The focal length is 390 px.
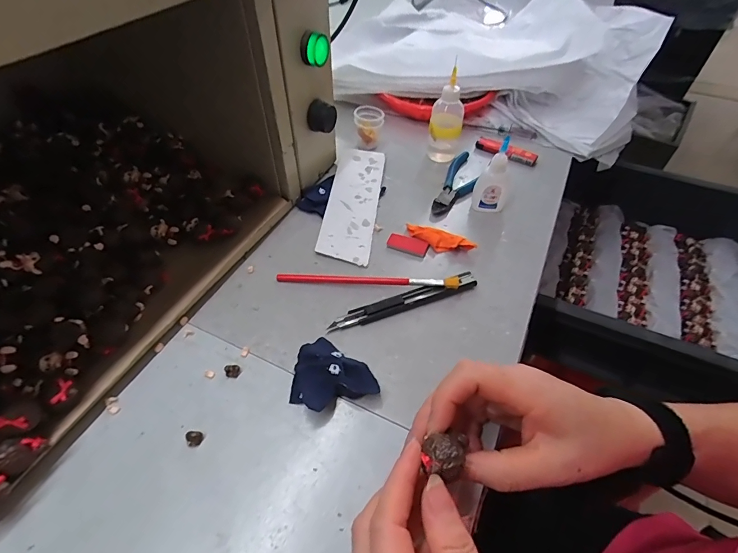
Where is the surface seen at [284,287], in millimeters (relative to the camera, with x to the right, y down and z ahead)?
(-79, 10, 366)

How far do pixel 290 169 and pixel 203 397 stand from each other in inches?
9.35

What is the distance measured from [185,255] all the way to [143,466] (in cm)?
18.1

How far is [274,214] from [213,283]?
0.318 feet

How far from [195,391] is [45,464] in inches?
3.76

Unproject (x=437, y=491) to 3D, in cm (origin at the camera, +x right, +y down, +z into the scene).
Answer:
(3.5, 10.9, 19.8)

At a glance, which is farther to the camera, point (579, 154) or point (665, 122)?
point (665, 122)

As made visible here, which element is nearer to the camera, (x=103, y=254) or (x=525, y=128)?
(x=103, y=254)

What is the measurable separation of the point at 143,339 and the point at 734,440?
1.425 feet

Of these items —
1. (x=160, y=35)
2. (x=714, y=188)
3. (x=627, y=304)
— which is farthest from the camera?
(x=714, y=188)

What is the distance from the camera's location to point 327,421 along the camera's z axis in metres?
0.287

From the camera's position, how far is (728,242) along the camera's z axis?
28.41 inches

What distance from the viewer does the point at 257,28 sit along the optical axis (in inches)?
12.12

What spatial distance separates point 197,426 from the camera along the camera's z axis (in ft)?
0.920

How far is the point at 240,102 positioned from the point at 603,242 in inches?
26.11

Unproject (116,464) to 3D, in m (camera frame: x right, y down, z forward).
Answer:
(-0.169, 0.126, 0.263)

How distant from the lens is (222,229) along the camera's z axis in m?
0.373

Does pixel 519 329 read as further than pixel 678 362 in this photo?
No

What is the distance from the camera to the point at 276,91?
0.350 m

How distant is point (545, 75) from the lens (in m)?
0.562

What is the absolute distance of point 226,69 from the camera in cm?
35.4

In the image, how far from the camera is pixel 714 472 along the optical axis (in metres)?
0.268

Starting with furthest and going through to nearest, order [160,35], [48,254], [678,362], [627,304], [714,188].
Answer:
1. [714,188]
2. [627,304]
3. [678,362]
4. [160,35]
5. [48,254]
